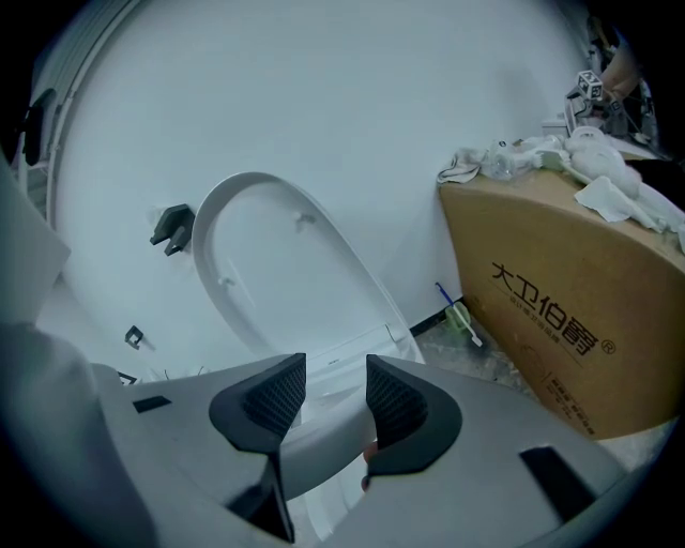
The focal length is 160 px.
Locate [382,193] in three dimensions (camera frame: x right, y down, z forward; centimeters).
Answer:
(13.2, -25.2, 45.4)

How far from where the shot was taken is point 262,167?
387mm

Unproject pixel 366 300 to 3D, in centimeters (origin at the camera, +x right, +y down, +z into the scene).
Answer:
(6.3, 5.7, 36.8)

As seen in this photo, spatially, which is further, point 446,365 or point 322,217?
point 446,365

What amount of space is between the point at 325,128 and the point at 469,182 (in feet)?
1.399

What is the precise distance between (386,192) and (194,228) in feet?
1.719

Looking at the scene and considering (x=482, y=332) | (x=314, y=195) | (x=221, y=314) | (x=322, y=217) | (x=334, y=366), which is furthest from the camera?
(x=482, y=332)

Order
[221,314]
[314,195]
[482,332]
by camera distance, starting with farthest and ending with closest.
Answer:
[482,332], [314,195], [221,314]

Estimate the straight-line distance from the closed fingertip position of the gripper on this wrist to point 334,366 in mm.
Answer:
346

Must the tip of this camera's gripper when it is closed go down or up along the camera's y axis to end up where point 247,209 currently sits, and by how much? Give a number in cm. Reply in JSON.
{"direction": "up", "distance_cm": 19.6}

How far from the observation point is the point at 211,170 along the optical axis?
36.5 centimetres

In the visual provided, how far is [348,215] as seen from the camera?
48.0cm

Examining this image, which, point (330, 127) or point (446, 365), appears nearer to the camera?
point (330, 127)

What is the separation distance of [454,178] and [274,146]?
0.540 meters

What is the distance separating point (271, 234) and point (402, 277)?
1.616 feet

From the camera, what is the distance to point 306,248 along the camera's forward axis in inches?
13.13

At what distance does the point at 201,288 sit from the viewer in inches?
21.94

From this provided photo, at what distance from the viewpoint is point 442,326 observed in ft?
2.394

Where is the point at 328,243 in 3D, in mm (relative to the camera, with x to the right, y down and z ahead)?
(-23, -66, 326)

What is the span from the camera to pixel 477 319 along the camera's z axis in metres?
0.608

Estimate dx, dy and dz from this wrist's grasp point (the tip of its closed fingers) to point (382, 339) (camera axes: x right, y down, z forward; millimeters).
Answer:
(112, 103, 265)

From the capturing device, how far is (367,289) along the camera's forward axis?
13.93 inches

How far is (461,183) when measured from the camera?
1.207ft

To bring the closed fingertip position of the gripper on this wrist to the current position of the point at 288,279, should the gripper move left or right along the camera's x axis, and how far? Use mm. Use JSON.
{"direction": "left", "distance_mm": 108}

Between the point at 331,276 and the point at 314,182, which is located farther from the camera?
the point at 314,182

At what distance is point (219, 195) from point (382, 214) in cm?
44.4

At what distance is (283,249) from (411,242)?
1.417 feet
